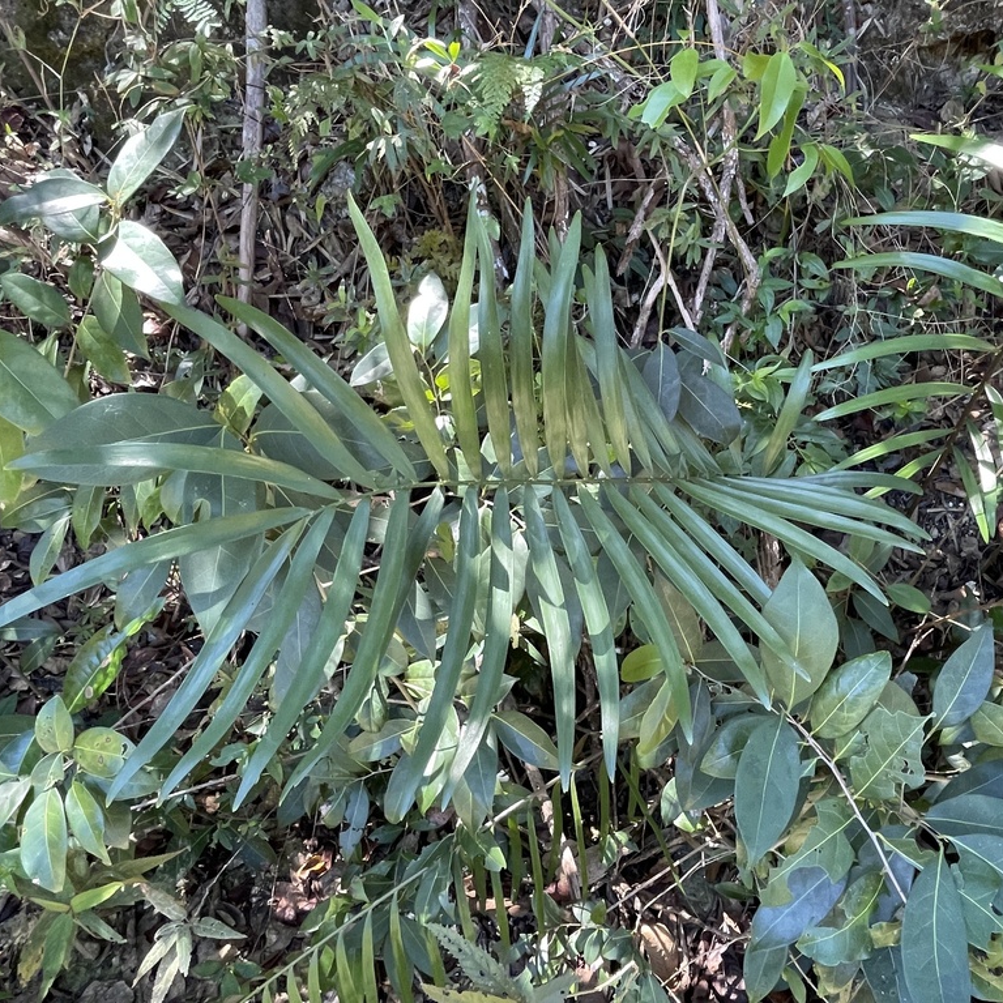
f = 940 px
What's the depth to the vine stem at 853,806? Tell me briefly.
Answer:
Somewhere near 23.0 inches.
